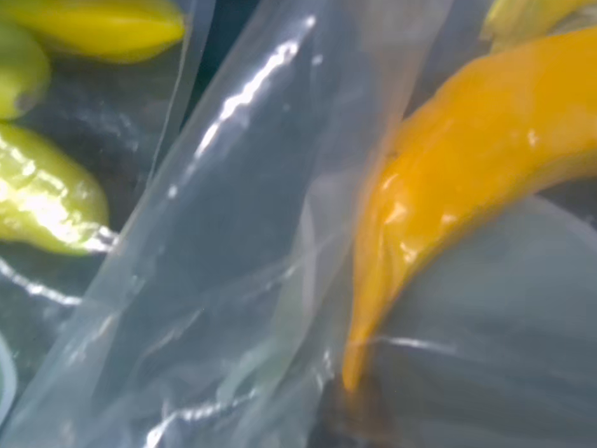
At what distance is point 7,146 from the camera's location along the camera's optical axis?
4.69 inches

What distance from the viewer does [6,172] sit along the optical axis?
11.8 centimetres

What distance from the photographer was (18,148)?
0.390 ft

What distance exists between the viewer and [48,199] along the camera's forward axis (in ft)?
0.383

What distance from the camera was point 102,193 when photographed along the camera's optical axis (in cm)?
12.6

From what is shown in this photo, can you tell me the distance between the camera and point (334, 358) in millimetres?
100

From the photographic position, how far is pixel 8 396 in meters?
0.121

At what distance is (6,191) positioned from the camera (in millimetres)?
118

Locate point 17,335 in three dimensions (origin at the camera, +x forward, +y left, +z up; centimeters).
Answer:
(12.6, 7.4, -2.7)

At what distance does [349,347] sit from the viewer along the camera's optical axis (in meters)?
0.099
